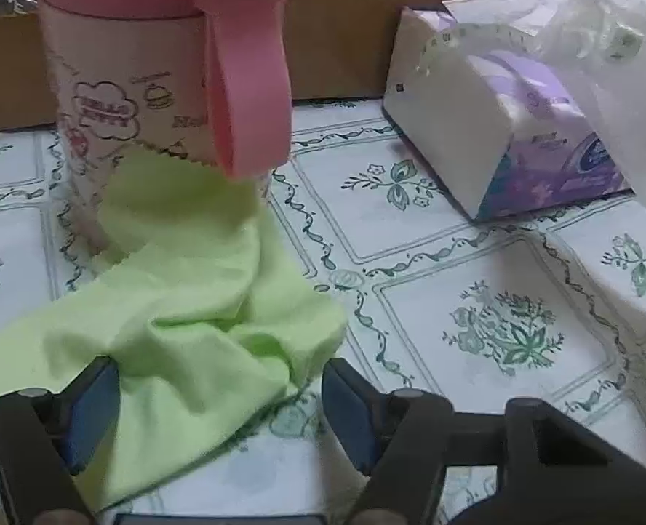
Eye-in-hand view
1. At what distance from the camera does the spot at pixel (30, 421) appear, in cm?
8.0 centimetres
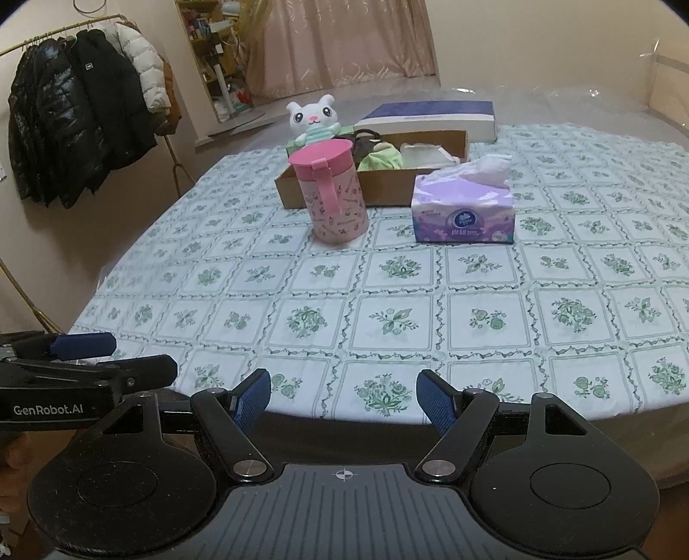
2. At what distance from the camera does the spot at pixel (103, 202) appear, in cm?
120.4 centimetres
